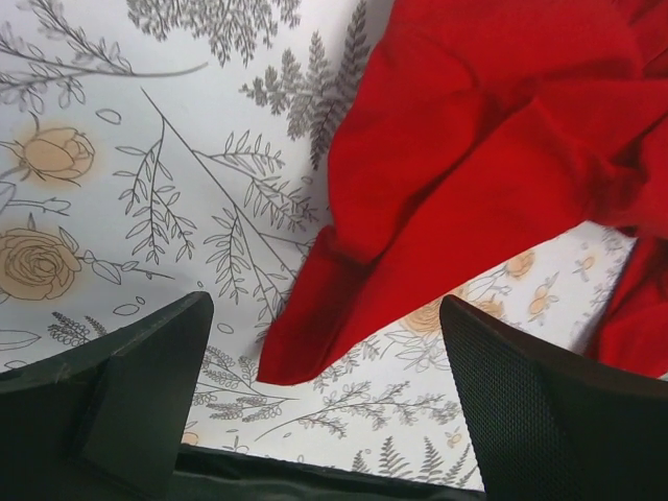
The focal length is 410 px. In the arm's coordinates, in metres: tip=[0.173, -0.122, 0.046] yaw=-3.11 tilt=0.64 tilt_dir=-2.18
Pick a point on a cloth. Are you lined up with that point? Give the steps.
Cloth: at (508, 115)
Spot straight below the gripper: (293, 271)
Offset right in the image ≈ 0.082 m
Offset up in the image ≈ 0.064 m
Image right, in the arm's axes = (cos(yaw), sin(yaw)) = (cos(-3.11), sin(-3.11)) = (-1.000, -0.032)
Image up, in the arm's axes = (-sin(yaw), cos(yaw)) = (0.032, -1.000)
Move = offset right * image right + offset up * image up = 0.082 * (-1.000, -0.032) + 0.064 * (0.032, -1.000) = (-0.080, -0.067) m
Target = tip + move = (0.173, -0.122) + (-0.080, -0.067) = (0.093, -0.189) m
Length of the move = sqrt((-0.080)^2 + (-0.067)^2) = 0.104 m
Lined up (within 0.02 m)? 0.104 >= 0.02, so no
